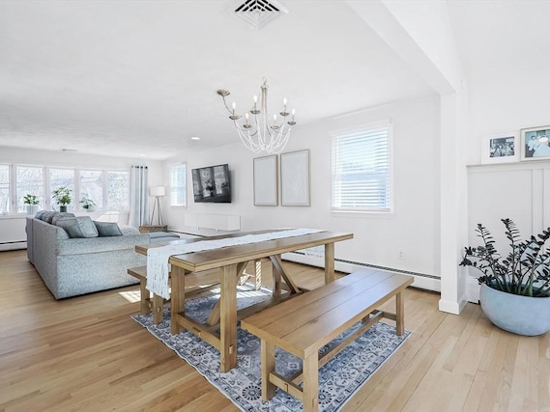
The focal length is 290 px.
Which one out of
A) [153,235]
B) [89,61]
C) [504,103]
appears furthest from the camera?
[153,235]

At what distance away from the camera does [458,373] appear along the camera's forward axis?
6.00 ft

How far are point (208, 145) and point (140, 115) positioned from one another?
7.11 feet

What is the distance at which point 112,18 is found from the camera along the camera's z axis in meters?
1.84

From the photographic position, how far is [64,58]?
2324 millimetres

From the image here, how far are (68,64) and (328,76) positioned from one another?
230 cm

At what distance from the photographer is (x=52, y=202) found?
6.69m

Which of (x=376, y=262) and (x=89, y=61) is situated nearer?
(x=89, y=61)

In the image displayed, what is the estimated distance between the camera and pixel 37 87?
2.88 metres

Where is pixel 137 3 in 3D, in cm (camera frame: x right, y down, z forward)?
(-82, -122, 171)

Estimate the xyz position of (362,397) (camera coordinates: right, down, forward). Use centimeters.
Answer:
(49, 108, 163)

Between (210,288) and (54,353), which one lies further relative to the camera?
(210,288)

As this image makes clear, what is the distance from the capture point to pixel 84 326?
98.3 inches

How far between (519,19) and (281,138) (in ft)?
10.1

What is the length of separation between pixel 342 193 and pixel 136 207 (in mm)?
5964

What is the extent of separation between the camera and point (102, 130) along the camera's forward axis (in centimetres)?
472

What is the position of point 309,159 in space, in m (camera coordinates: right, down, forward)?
(0.54, -0.72, 4.47)

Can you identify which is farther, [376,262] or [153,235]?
[153,235]

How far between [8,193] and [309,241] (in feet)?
23.7

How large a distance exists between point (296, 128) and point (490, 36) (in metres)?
2.66

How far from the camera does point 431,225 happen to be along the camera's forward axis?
3.32 meters

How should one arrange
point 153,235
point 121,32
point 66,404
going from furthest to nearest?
point 153,235 > point 121,32 > point 66,404

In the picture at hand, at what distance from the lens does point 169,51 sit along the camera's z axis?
2264 mm
